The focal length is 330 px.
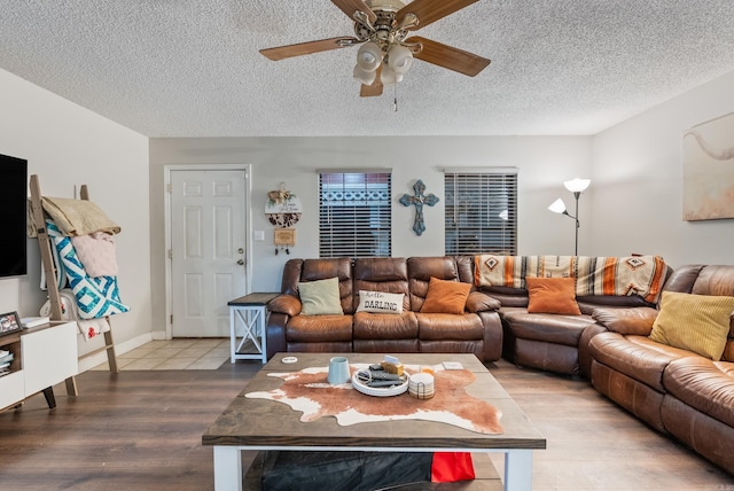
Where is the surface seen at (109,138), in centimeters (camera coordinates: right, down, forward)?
(-263, -110, 342)

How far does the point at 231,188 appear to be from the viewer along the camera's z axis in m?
4.02

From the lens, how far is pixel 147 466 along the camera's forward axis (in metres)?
1.77

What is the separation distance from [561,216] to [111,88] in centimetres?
469

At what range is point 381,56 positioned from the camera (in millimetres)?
1521

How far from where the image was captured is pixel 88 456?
1861 mm

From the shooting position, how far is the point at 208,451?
189 cm

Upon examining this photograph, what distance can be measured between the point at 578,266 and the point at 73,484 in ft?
13.6

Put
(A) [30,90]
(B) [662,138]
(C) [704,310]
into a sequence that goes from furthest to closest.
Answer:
(B) [662,138]
(A) [30,90]
(C) [704,310]

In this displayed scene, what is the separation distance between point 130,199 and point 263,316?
6.42 feet

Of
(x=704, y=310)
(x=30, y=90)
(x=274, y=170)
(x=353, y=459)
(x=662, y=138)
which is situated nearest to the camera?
(x=353, y=459)

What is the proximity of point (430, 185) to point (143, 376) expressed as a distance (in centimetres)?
347

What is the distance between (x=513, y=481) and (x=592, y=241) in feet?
12.0

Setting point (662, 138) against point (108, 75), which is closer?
point (108, 75)

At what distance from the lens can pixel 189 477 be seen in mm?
1676

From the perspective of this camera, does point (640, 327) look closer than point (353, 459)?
No

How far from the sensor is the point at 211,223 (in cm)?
403

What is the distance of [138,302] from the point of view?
381 cm

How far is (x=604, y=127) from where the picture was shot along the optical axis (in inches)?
147

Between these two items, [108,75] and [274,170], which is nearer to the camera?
[108,75]

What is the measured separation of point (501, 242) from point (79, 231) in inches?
165

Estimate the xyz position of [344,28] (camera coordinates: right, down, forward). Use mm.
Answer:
(-132, -1283, 1977)

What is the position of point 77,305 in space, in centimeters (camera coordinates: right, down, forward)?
(-235, 49, 271)
